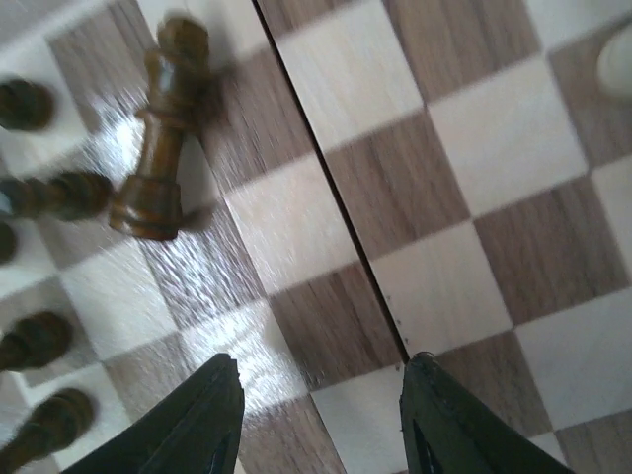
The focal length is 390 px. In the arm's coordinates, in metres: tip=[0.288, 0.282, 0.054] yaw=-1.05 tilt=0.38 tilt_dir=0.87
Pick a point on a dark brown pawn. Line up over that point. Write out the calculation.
Dark brown pawn: at (64, 417)
Where the gripper would land: (327, 353)
Gap right in the image ≈ -0.079 m
Gap up in the image ≈ -0.023 m
Image right, in the arm's axes = (cos(yaw), sin(yaw)) = (cos(-1.05), sin(-1.05)) = (0.498, -0.867)
Image up, in the arm's axes = (-sin(yaw), cos(yaw)) = (0.867, 0.498)
Move = gap right * image right + gap up * image up = -0.079 * (0.498, -0.867) + (-0.023) * (0.867, 0.498) = (-0.059, 0.057) m
New position = tip + move = (0.288, 0.282) + (-0.059, 0.057) = (0.229, 0.339) m
Length of the move = sqrt((-0.059)^2 + 0.057^2) = 0.082 m
Already lined up (within 0.02 m)? 0.082 >= 0.02, so no
